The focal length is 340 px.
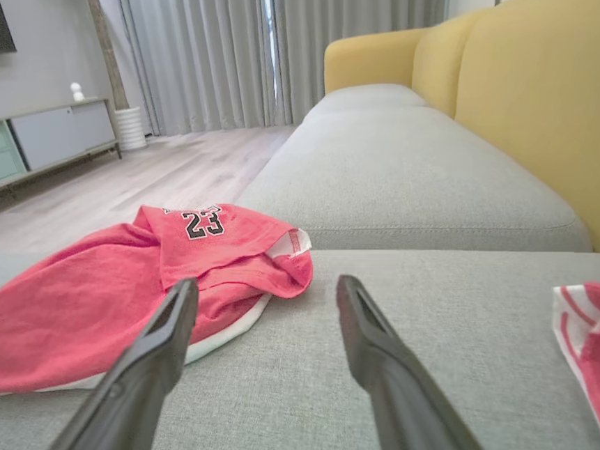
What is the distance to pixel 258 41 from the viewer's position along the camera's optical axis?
3409 mm

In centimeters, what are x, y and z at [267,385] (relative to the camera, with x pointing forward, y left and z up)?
(20.2, 1.9, -9.9)

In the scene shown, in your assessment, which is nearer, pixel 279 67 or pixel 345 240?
pixel 345 240

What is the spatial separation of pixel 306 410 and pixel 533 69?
87.4cm

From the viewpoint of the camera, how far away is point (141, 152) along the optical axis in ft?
10.117

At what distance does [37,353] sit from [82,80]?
345.9 cm

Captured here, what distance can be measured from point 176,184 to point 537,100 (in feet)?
5.728

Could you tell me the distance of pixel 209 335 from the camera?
232 millimetres

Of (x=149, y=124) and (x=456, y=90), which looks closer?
(x=456, y=90)

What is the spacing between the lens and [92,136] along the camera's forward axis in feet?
8.374

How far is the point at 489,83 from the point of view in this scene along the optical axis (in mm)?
1048

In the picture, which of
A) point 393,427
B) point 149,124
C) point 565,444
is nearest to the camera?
point 393,427

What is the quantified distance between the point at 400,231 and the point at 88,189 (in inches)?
88.10

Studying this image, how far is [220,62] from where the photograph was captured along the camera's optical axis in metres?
3.524

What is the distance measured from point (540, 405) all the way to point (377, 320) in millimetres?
164

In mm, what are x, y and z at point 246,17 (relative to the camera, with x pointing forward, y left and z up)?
(3338, 506, 1927)

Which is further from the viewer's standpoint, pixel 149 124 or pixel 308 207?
pixel 149 124

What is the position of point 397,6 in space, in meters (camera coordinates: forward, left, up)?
(3.154, -0.812, 1.834)

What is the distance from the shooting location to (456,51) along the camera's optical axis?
142.3cm

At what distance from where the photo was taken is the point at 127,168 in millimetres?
2507

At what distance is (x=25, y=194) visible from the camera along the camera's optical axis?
2181mm

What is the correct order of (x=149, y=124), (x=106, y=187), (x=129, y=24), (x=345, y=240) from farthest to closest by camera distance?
(x=149, y=124), (x=129, y=24), (x=106, y=187), (x=345, y=240)

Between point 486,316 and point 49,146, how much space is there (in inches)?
105.64
